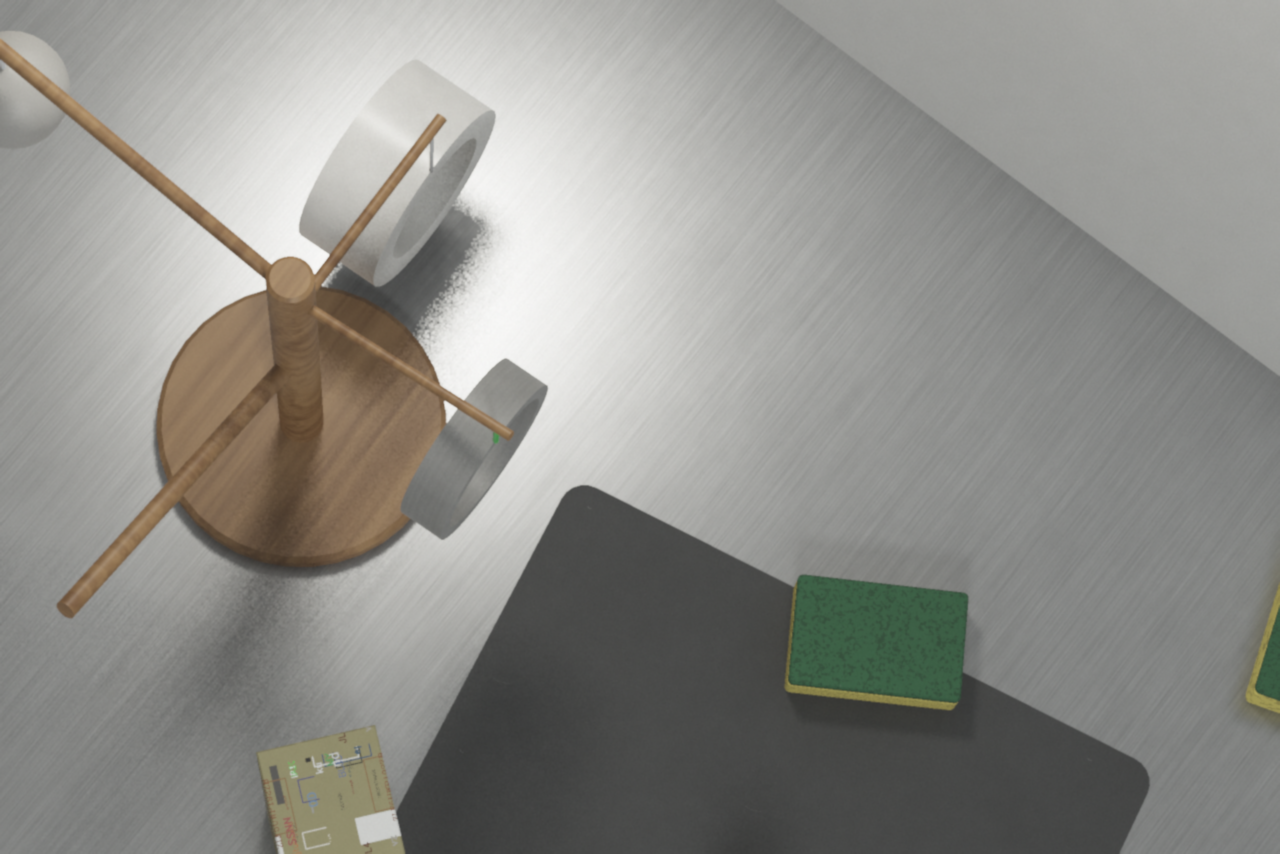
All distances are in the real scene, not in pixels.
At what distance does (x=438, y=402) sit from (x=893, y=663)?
282 millimetres

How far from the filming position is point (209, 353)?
6.882 feet

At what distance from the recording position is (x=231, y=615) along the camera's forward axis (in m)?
2.07

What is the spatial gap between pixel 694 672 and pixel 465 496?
0.21 metres

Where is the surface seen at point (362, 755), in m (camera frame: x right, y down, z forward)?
(-0.135, 0.160, 1.895)

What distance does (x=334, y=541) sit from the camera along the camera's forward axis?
6.805 feet

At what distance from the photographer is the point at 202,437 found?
6.840 ft

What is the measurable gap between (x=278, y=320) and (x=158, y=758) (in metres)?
0.30

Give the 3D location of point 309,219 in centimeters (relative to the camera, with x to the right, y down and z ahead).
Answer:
(-17.1, -10.7, 201.3)

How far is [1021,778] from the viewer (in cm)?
207.7

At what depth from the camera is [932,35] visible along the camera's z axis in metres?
2.08

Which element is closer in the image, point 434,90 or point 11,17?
point 434,90

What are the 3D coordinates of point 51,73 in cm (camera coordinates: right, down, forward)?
(-28.1, -16.9, 185.6)

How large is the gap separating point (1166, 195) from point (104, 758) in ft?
2.08

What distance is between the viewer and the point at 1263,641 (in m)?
2.10

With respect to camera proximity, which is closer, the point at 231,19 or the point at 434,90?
the point at 434,90

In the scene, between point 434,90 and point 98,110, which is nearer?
point 434,90

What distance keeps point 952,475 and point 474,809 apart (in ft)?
1.05

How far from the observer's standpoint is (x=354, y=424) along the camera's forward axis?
2.09m

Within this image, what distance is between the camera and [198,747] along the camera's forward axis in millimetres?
2054

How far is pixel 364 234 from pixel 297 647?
232 mm
